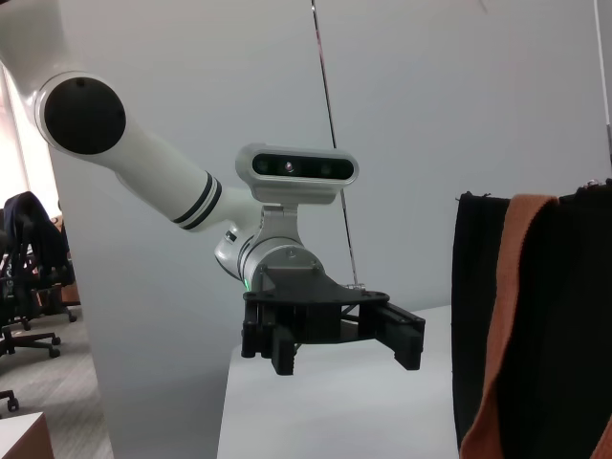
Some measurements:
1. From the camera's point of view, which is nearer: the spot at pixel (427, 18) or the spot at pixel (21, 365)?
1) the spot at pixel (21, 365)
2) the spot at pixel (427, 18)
2
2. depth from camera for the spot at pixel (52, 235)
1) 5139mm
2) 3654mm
2
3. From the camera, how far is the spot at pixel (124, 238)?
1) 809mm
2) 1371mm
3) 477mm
1
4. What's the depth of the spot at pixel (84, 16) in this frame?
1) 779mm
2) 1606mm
1
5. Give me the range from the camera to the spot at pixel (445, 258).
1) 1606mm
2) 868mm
2
